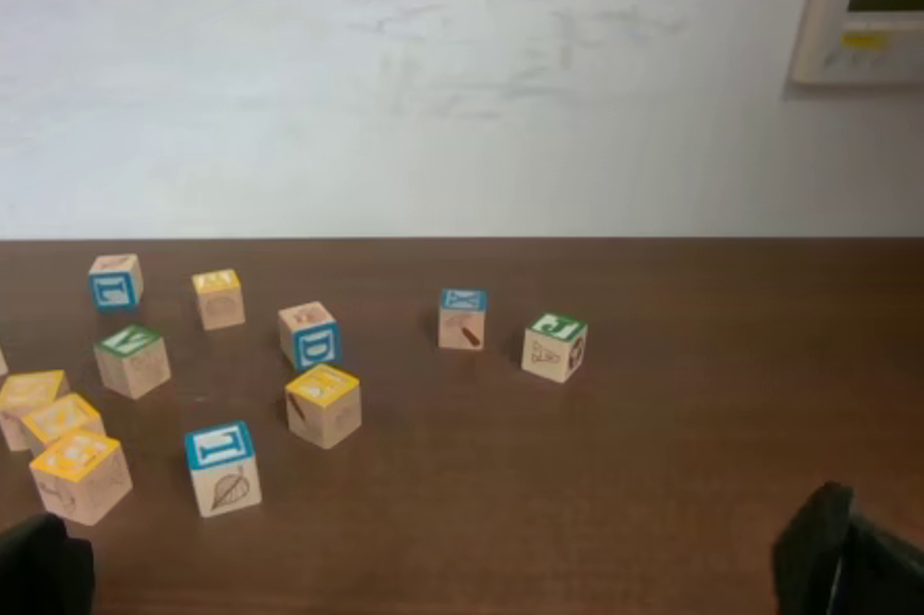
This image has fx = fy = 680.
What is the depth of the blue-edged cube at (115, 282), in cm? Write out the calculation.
True size ~ 3.9 cm
Endpoints: (114, 257), (118, 309)
Size in the image = sqrt((118 - 114)**2 + (309 - 257)**2) = 52 px
Depth = focal length * true size / size in the image = 680 * 3.9 / 52 = 51.0 cm
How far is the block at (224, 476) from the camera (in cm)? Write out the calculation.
True size ~ 4.0 cm
Endpoints: (213, 429), (233, 510)
Size in the image = sqrt((233 - 213)**2 + (510 - 429)**2) = 83 px
Depth = focal length * true size / size in the image = 680 * 4.0 / 83 = 32.8 cm
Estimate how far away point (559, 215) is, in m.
0.622
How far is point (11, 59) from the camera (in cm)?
54.8
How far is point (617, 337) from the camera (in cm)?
47.4
